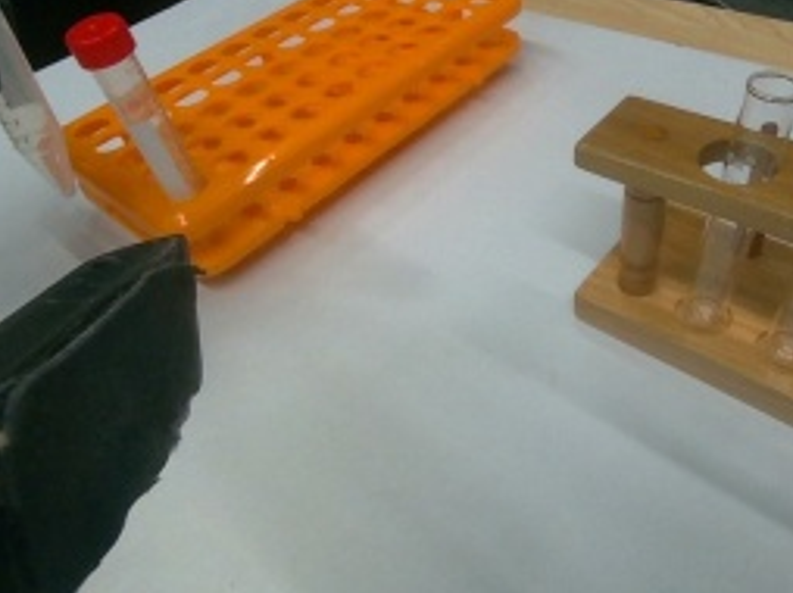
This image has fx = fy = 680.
direct distance the orange rack at (310, 92)–the red cap at (98, 39) (inches): 5
farther from lens, the red cap at (98, 39) or the orange rack at (310, 92): orange rack
